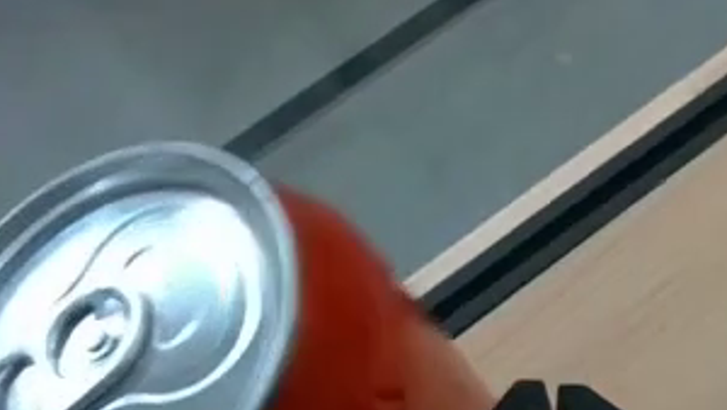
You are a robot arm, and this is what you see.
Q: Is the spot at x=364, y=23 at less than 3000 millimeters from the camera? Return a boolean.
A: true
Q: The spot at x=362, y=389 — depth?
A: 95 millimeters
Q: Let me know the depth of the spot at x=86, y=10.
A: 2124 millimeters
